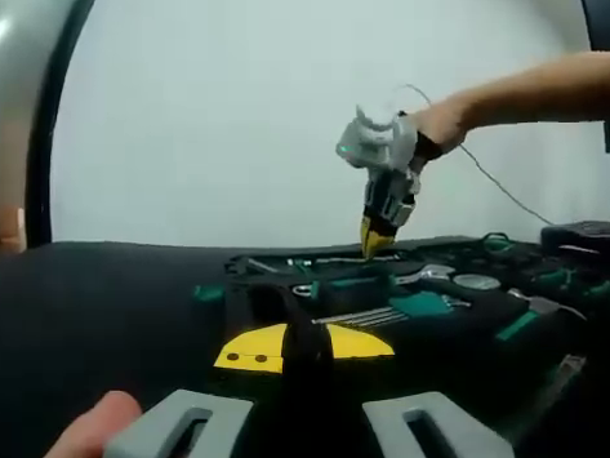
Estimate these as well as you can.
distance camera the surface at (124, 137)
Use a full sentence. The camera sees the surface at (124, 137) at a depth of 51.0 cm.
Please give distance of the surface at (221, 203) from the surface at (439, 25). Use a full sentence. The direct distance between the surface at (221, 203) and the surface at (439, 25) works out to 96.9 cm.
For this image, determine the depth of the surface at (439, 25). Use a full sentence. Seen from the camera, the surface at (439, 25) lies at a depth of 70.2 cm.
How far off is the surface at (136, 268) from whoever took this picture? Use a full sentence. From the viewpoint of this photo, the surface at (136, 268) is 22.6 cm away.
